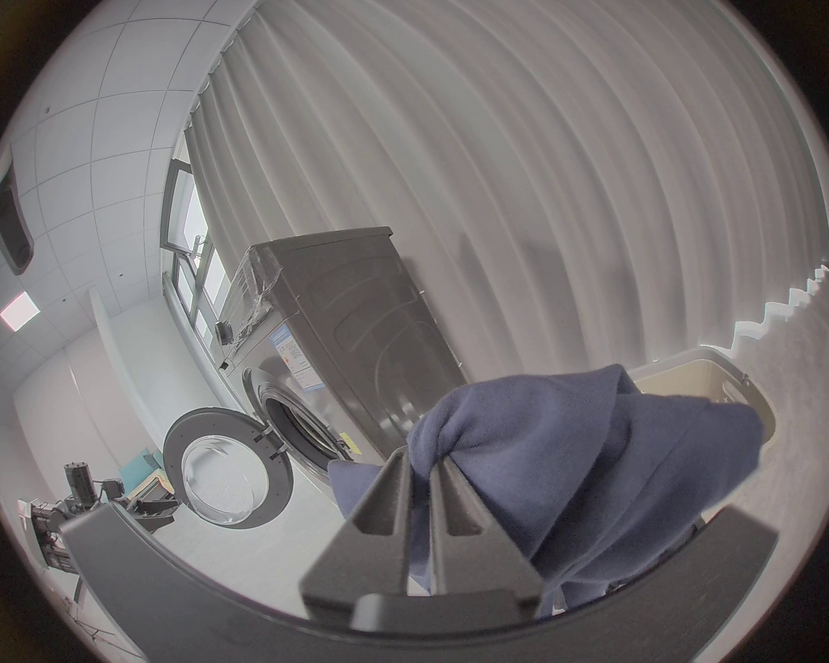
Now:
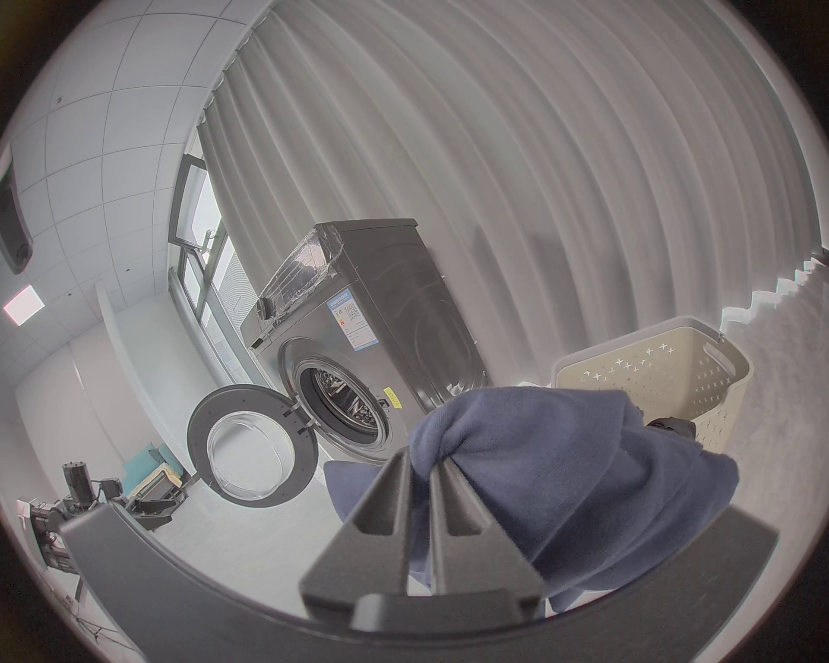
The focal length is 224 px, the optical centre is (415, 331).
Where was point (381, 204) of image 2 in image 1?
[358, 210]
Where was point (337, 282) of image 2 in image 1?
[275, 315]
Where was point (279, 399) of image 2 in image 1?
[250, 424]
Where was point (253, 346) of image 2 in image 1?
[221, 368]
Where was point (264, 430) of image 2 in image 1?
[235, 455]
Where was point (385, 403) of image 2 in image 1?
[345, 445]
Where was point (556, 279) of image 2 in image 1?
[553, 291]
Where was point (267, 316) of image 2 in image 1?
[224, 342]
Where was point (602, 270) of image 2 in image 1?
[606, 282]
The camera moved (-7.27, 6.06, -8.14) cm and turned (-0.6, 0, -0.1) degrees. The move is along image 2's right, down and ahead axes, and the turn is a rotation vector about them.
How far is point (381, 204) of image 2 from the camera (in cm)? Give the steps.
In image 1: (358, 210)
Lens distortion: too large to triangulate
Estimated depth ≈ 84.5 cm
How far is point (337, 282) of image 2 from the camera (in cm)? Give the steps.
In image 1: (275, 315)
Lens distortion: too large to triangulate
Estimated depth ≈ 38.7 cm
